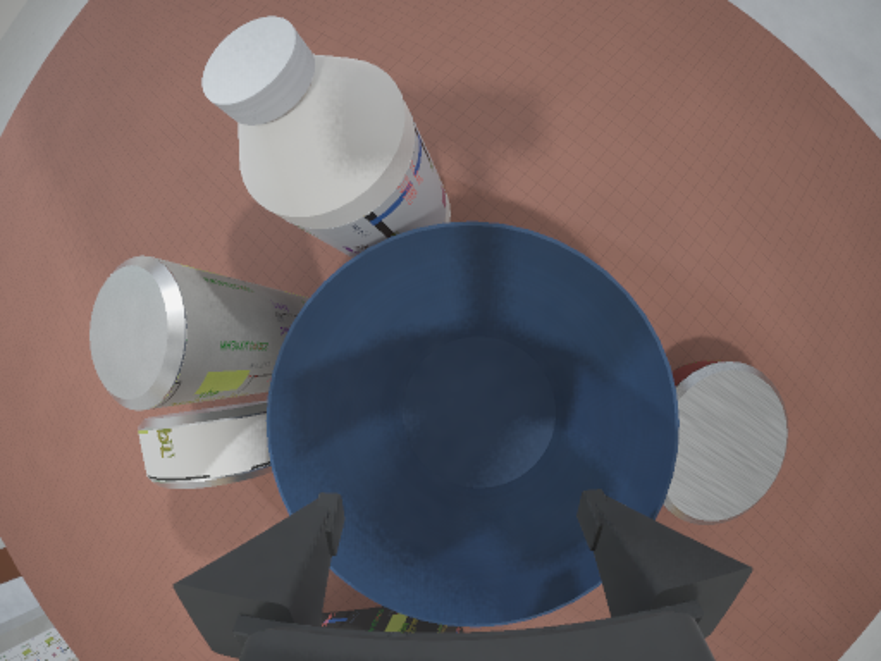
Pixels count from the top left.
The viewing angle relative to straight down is 10 degrees.
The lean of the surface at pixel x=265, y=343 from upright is 0 degrees.
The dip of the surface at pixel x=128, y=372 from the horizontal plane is 0 degrees.
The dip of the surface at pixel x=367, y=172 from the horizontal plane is 58 degrees.
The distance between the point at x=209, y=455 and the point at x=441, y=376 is 0.125 metres.
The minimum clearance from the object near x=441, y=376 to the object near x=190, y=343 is 0.004 metres.
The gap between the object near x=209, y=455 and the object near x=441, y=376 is 0.023 metres.
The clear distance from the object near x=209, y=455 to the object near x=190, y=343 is 0.006 metres.
